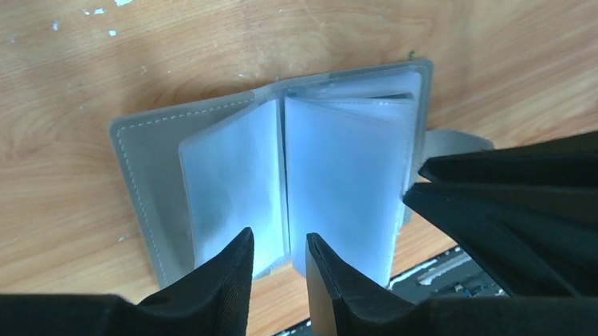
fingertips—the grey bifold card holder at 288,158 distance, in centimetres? Approx. 4.4 cm
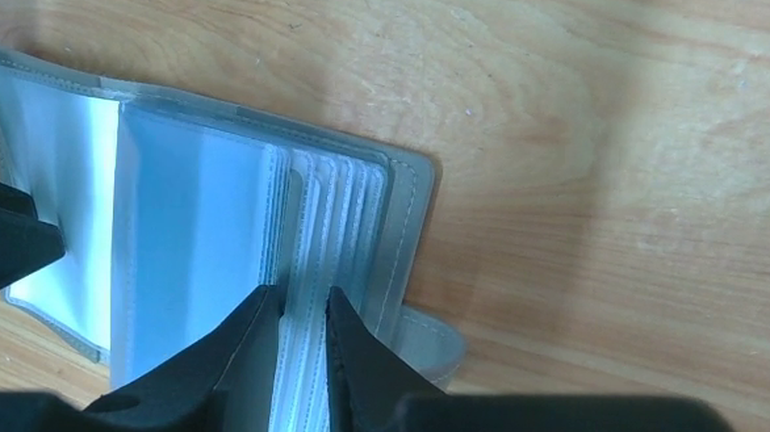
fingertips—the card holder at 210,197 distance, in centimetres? Approx. 4.2 cm
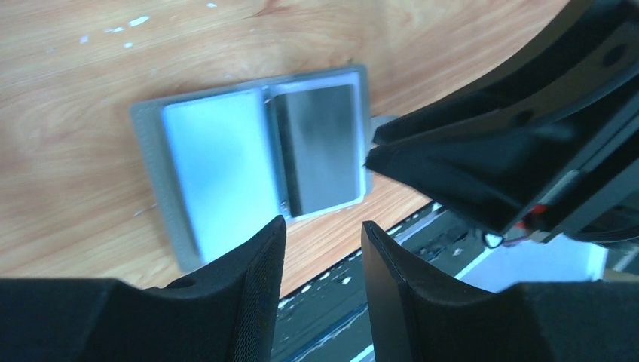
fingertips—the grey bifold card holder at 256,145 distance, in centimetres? Approx. 8.1 cm
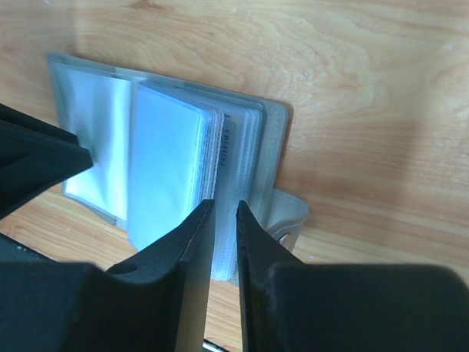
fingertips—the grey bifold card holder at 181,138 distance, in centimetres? Approx. 3.9 cm
